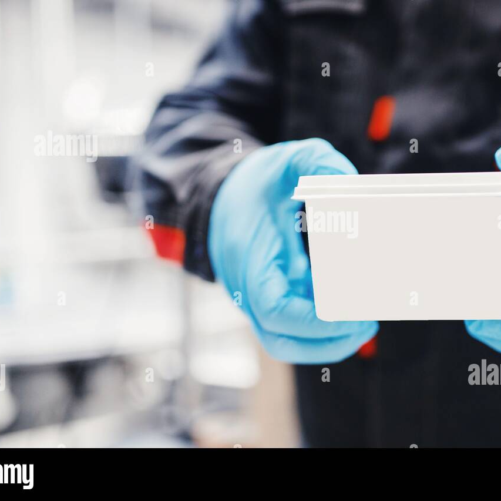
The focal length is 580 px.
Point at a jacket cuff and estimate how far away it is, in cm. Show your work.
Location: (206, 205)
Opposite edges: (189, 271), (230, 141)
Size in the image = √((230 − 189)² + (271 − 141)²) = 136 px
True size ≈ 10.0 cm
Depth = focal length × true size ÷ size in the image = 580 × 10.0 ÷ 136 = 42.6 cm
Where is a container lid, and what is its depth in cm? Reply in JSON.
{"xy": [420, 185], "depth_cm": 31.5}
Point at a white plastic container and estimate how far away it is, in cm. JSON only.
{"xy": [420, 245], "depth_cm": 32.1}
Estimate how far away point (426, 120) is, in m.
0.435
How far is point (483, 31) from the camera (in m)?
0.428
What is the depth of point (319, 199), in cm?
31.7
